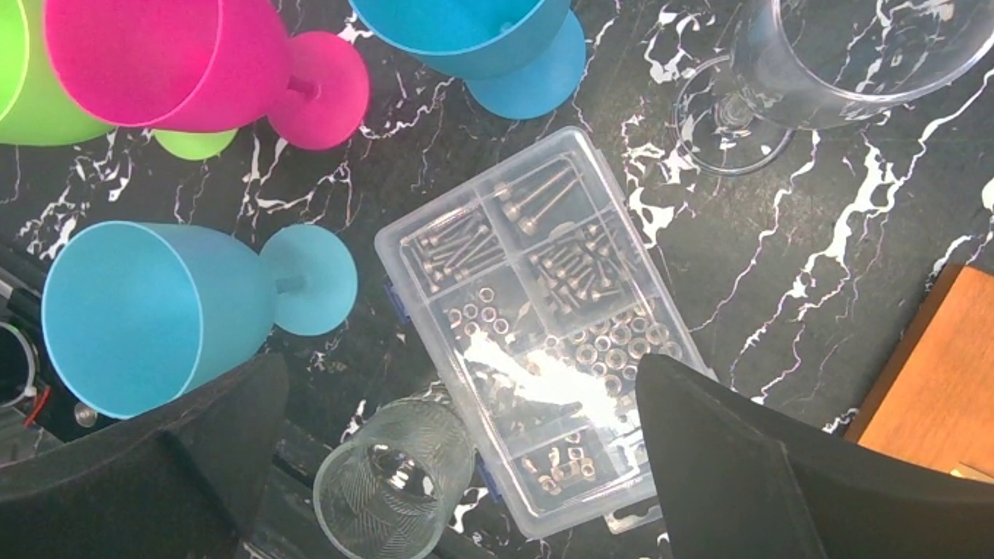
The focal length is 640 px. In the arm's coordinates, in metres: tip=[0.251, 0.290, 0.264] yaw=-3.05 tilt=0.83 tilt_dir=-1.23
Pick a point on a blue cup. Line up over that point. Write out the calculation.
Blue cup: pixel (163, 303)
Spot straight below the gripper: (556, 290)
Offset right in the picture: about -0.192 m
Offset up in the picture: about -0.003 m
Picture right, in the arm's axes = (cos(yaw), sin(yaw)) = (cos(-3.05), sin(-3.05)) = (-0.996, -0.091)
Picture up, in the arm's axes = (-sin(yaw), cos(yaw)) = (0.091, -0.996)
Move = offset right * picture right + offset up * picture up = -0.192 * (-0.996, -0.091) + (-0.003) * (0.091, -0.996) = (0.191, 0.020) m
Goal = tip + move = (0.251, 0.290) + (0.191, 0.020) = (0.442, 0.310) m
Distance to move = sqrt(0.191^2 + 0.020^2) = 0.192 m
Already lined up (within 0.02 m)? 0.192 >= 0.02, so no
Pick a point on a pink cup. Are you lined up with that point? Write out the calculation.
Pink cup: pixel (176, 57)
Spot straight below the gripper: (556, 290)
Offset right in the picture: about -0.183 m
Offset up in the picture: about 0.120 m
Picture right, in the arm's axes = (cos(yaw), sin(yaw)) = (cos(-3.05), sin(-3.05)) = (-0.996, -0.091)
Picture up, in the arm's axes = (-sin(yaw), cos(yaw)) = (0.091, -0.996)
Move = offset right * picture right + offset up * picture up = -0.183 * (-0.996, -0.091) + 0.120 * (0.091, -0.996) = (0.193, -0.103) m
Goal = tip + move = (0.251, 0.290) + (0.193, -0.103) = (0.444, 0.187) m
Distance to move = sqrt(0.193^2 + (-0.103)^2) = 0.219 m
Lined up (within 0.02 m)? 0.219 >= 0.02, so no
